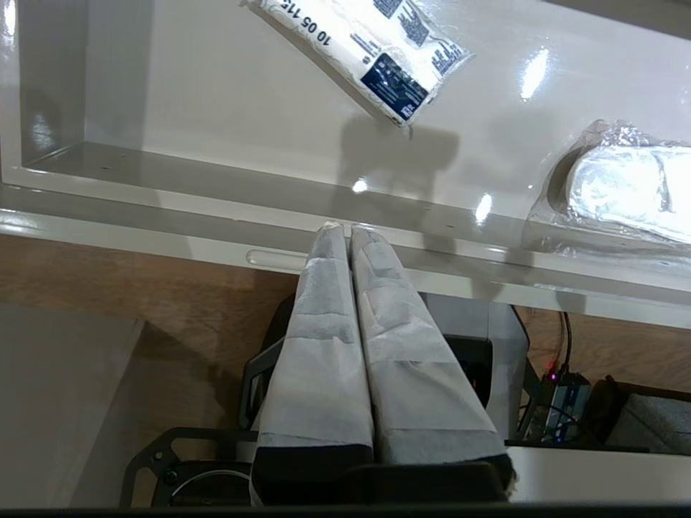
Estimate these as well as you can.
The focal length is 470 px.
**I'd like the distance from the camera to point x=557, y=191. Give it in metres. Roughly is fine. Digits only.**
0.60

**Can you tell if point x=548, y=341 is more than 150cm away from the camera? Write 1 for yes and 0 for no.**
0

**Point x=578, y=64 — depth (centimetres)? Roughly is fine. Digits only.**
56

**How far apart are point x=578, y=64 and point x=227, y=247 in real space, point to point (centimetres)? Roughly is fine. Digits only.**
47

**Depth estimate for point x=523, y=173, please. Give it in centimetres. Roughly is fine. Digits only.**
60

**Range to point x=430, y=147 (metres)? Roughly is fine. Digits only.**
0.56

